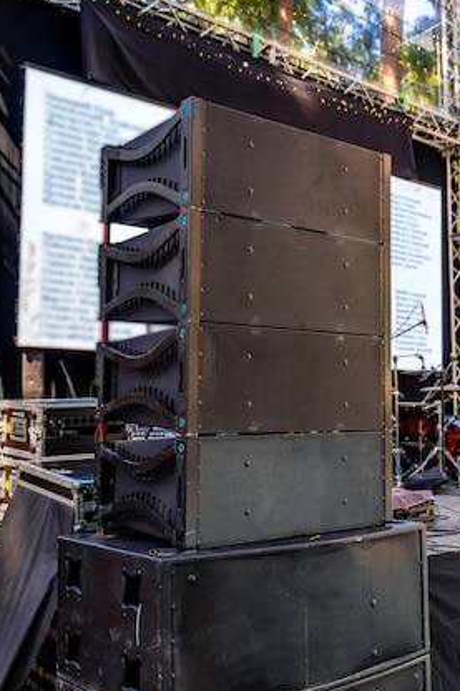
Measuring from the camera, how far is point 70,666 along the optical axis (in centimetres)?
217

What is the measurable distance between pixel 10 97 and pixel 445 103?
16.2 feet

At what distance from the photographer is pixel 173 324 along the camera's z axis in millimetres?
2163

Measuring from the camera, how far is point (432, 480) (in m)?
5.57

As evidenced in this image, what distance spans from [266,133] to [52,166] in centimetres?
345

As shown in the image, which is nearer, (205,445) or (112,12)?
(205,445)

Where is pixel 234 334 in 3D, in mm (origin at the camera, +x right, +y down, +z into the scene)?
(13, -28, 2002)

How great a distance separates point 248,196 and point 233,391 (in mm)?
526

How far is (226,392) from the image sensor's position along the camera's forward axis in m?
1.98

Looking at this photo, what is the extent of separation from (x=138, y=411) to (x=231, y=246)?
0.55 metres

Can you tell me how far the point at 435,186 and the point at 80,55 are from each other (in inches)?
169

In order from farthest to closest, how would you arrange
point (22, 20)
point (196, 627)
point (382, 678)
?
1. point (22, 20)
2. point (382, 678)
3. point (196, 627)

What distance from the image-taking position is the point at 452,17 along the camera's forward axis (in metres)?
7.59

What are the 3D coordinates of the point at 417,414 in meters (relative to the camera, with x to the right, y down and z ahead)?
(1.81, 0.66, 7.32)

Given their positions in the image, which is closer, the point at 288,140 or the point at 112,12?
the point at 288,140

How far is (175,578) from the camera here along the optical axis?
71.8 inches

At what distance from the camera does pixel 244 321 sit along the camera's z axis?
6.65ft

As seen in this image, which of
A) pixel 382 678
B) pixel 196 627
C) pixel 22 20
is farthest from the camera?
pixel 22 20

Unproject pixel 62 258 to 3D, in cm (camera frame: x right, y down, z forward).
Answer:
(-114, -59, 519)

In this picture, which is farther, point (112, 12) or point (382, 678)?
point (112, 12)

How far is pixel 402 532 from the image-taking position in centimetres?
235

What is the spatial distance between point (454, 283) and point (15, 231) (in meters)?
5.00

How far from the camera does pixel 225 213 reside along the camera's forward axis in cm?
201
